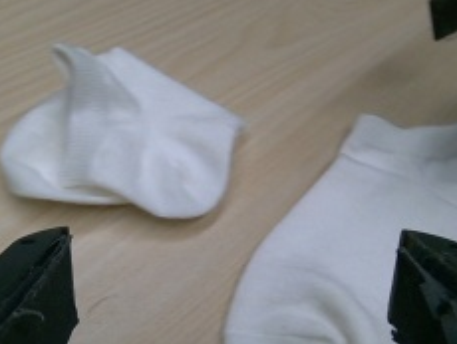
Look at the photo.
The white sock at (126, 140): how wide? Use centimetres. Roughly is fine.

The white sock at (126, 140): about 9 centimetres.

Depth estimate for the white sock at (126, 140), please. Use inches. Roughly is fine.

Somewhere near 7 inches.

